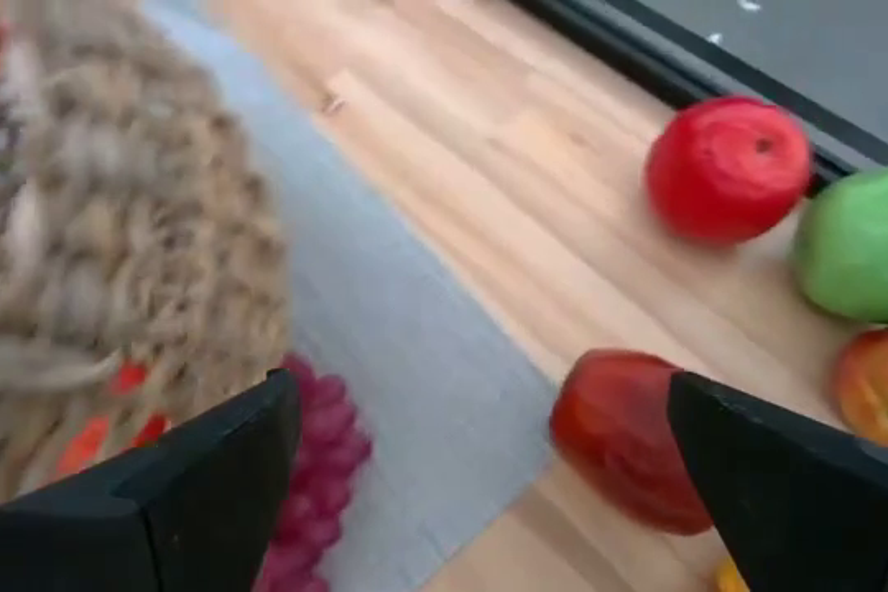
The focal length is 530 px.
Suppose the gripper grabbed at its current spot and missed the green pear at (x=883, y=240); from the camera's view, was the miss to the right or left of the green pear?
Answer:
left
Turn the picture a quarter turn counterclockwise: would the red fruit at (x=730, y=157) be above or below the green pear?
Answer:
below
If the red fruit at (x=730, y=157) were pushed sideways toward the image's nearest edge, would it go right or left?
Answer:
right
